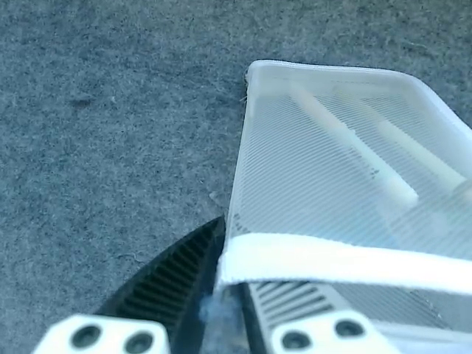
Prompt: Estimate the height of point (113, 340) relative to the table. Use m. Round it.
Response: ~0.21 metres

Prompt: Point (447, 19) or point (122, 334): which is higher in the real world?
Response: point (122, 334)

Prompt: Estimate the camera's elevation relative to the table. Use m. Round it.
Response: ~0.27 metres

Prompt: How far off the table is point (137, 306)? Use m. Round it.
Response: ~0.19 metres

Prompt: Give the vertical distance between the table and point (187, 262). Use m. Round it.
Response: ~0.17 metres

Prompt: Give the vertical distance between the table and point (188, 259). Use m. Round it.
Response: ~0.17 metres

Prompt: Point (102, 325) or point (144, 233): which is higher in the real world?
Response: point (102, 325)

